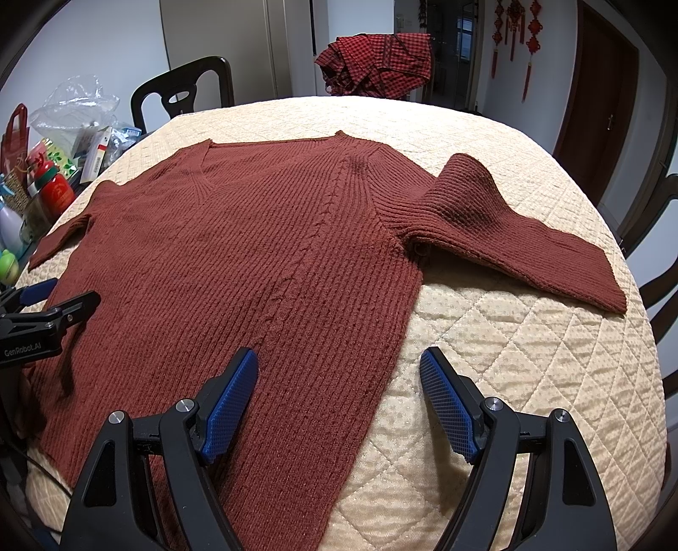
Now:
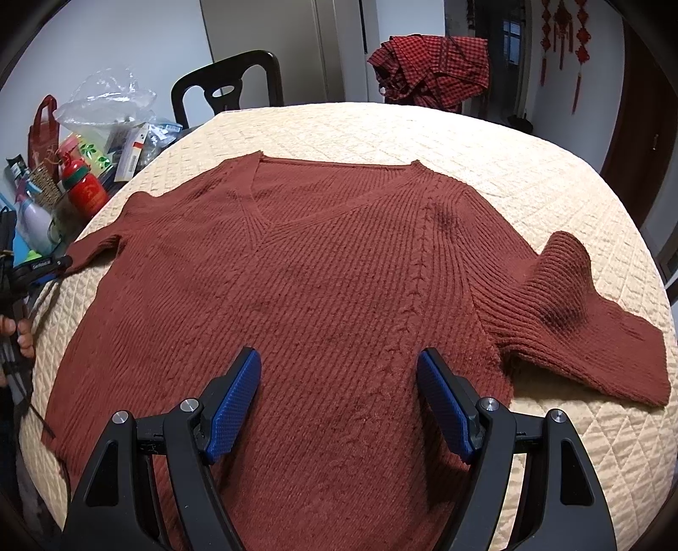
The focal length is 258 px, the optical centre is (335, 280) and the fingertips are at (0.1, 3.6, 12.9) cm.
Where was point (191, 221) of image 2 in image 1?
[151, 195]
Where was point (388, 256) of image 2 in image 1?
[306, 193]
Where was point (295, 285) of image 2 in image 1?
[231, 220]
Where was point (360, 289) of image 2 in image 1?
[282, 215]
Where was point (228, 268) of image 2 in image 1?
[179, 219]
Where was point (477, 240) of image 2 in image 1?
[386, 177]
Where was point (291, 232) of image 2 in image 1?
[230, 188]
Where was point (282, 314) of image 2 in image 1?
[219, 239]
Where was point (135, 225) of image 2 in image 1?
[103, 205]
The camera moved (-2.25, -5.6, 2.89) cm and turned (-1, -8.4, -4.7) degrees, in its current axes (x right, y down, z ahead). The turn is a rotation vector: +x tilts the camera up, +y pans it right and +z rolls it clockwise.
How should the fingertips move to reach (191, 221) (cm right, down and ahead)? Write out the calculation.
Match in image 1: (151, 195)
Lens distortion: too large to triangulate
Depth by eye ≈ 21.3 cm
Right of the camera ≈ -13.8 cm
Down from the camera ≈ -5.6 cm
Offset = (right, down, depth) - fingertips = (-13.8, -5.6, 21.3) - (0.1, 3.6, 12.9) = (-13.9, -9.2, 8.4) cm
Would the fingertips close on that exact spot? no
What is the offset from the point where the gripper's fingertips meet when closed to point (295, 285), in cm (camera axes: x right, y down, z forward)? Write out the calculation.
Match in image 1: (231, 220)
Lens distortion: too large to triangulate
Depth by eye ≈ 15.4 cm
Right of the camera = (x - centre x) × depth / focal length = (295 - 335) × 15.4 / 258 = -2.4 cm
Down from the camera = (y - centre y) × depth / focal length = (285 - 280) × 15.4 / 258 = 0.3 cm
Offset = (right, down, depth) - fingertips = (-2.4, 0.3, 15.4) - (0.1, 3.6, 12.9) = (-2.5, -3.3, 2.5) cm
Would the fingertips close on that exact spot? no
